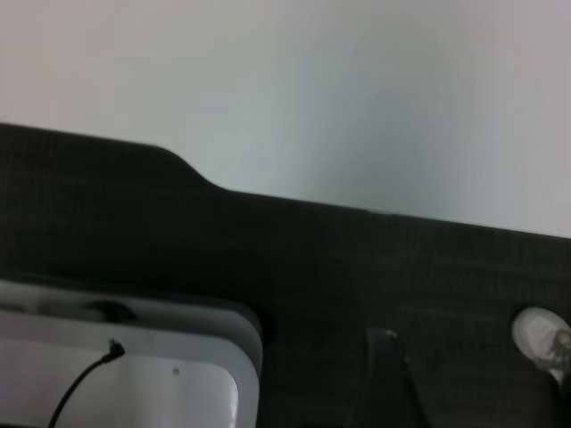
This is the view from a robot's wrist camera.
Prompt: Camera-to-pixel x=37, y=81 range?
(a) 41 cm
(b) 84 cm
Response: (a)

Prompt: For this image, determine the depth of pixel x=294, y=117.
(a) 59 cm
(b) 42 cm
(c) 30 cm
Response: (b)

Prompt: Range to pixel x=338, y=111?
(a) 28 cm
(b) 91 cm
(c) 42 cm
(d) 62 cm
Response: (c)

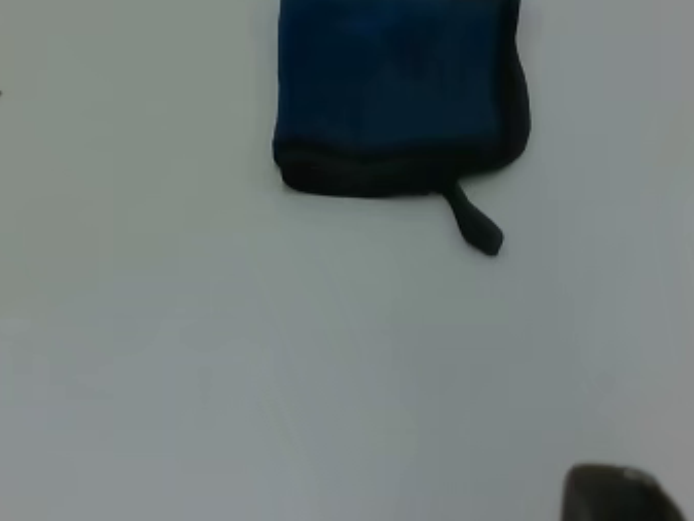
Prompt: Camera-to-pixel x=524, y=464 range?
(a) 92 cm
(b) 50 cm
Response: (b)

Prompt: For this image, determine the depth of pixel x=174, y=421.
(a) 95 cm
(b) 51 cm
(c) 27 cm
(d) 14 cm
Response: (b)

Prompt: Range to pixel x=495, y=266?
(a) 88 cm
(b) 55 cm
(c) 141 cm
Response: (b)

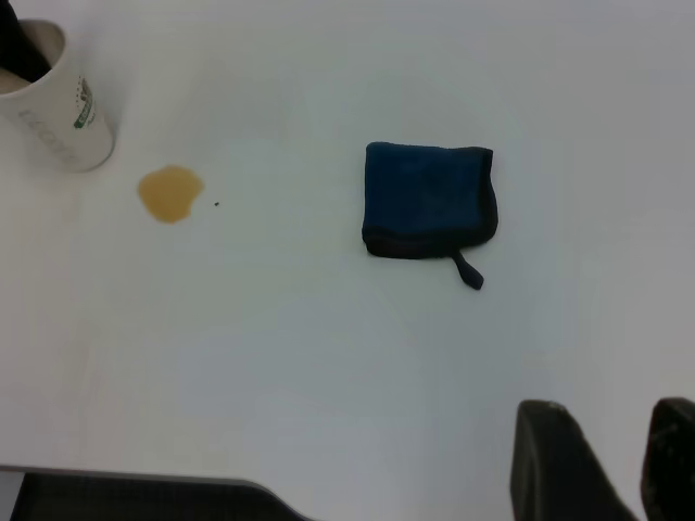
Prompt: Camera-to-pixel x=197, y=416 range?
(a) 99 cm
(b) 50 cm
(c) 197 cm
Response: (b)

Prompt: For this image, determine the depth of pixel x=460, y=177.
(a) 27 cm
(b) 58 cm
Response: (b)

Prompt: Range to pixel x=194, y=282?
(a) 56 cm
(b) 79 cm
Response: (a)

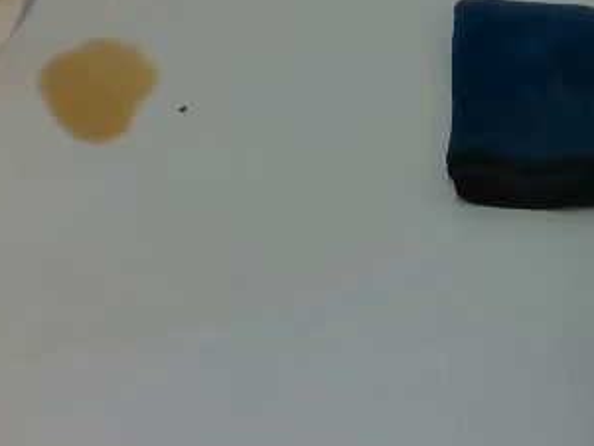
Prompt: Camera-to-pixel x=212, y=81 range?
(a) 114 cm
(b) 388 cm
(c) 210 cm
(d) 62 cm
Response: (d)

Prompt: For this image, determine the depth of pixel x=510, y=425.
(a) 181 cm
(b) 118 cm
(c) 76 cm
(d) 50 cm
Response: (d)

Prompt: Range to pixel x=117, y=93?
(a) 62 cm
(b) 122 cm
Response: (a)

